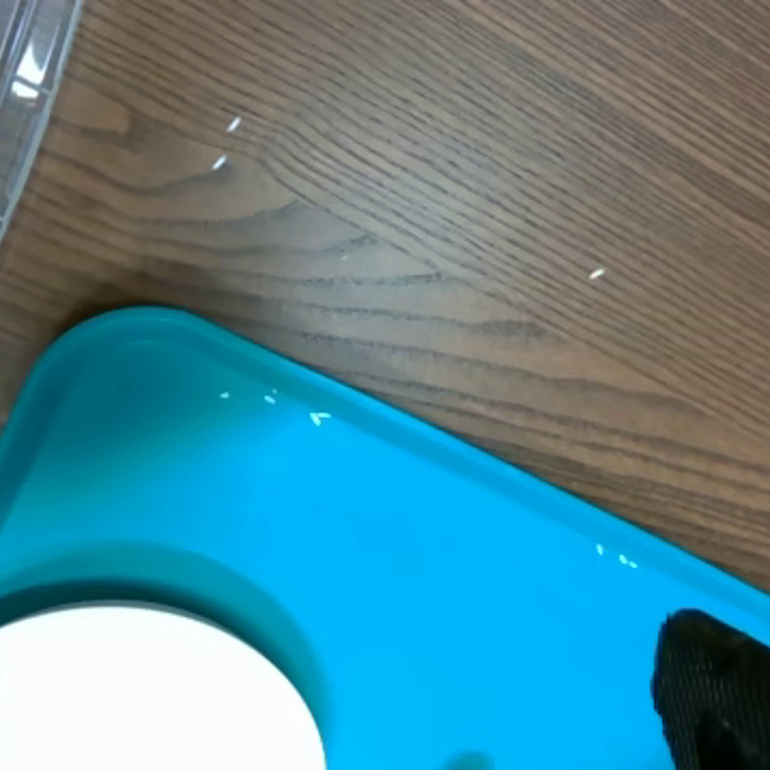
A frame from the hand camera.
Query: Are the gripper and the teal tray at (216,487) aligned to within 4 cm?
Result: no
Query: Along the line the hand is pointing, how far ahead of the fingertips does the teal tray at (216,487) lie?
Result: 170 mm
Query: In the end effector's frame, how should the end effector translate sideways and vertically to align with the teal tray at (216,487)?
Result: 45 mm left; 90 mm down
